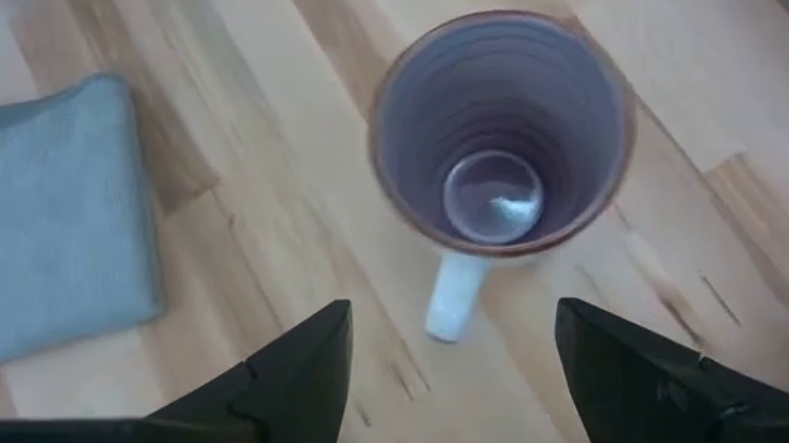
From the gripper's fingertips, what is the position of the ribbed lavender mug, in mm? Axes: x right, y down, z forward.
(35, -67, 126)
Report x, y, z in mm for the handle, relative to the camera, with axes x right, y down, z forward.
(19, 12, 166)
